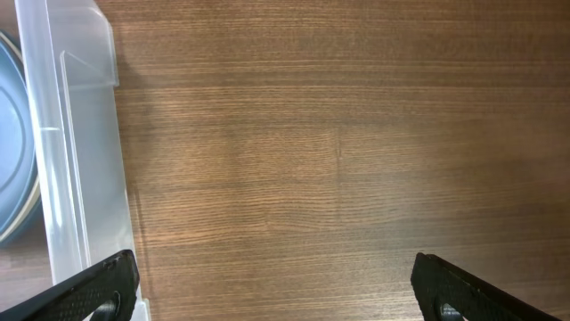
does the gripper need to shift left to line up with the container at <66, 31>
Yes.
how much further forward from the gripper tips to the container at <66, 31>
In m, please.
0.109
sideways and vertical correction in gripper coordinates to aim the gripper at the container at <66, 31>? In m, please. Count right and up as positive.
[-0.126, 0.070]
